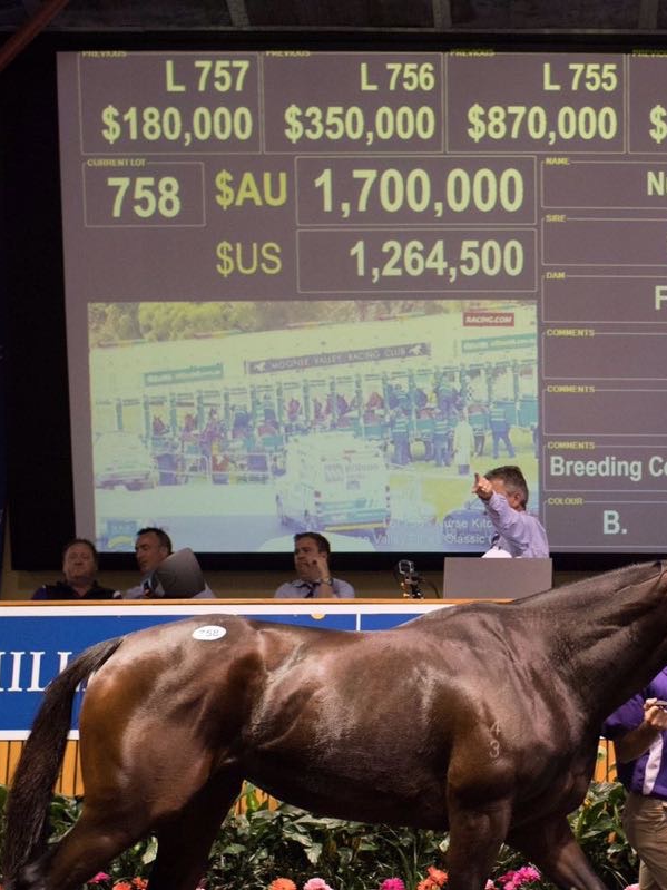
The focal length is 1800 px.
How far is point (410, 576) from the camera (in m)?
9.430
